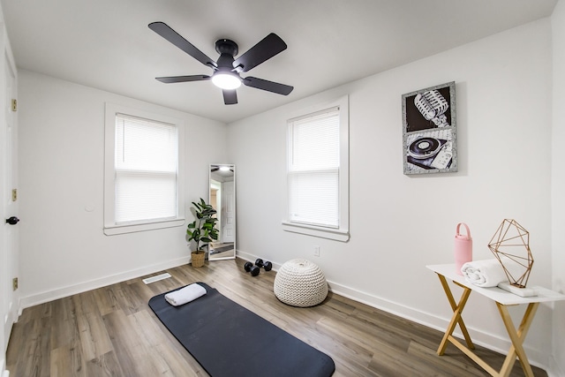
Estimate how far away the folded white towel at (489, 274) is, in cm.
139.1
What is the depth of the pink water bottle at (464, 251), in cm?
157.1
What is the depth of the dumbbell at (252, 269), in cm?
320.1
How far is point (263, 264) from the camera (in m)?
3.365
